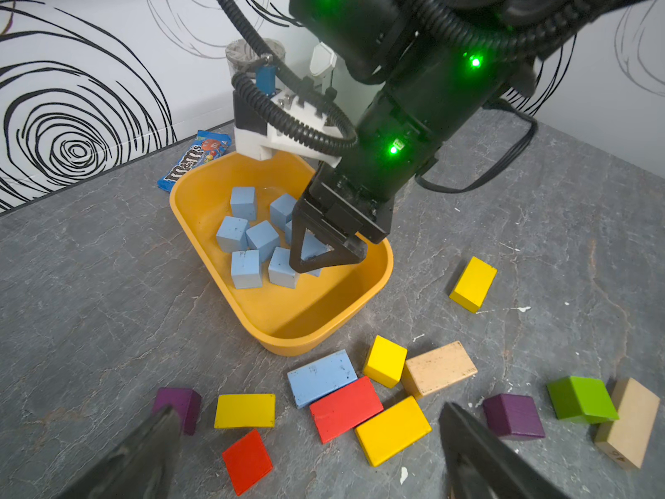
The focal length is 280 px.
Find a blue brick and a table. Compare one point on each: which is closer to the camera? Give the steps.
Blue brick: pixel (321, 384), depth ≈ 25.5 cm
Table: pixel (42, 302), depth ≈ 30.5 cm
Depths: 25.5 < 30.5
Closer: blue brick
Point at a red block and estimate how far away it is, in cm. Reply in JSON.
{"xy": [345, 407], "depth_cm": 24.5}
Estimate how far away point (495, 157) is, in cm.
48.3
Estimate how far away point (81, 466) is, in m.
0.227
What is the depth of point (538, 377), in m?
0.279
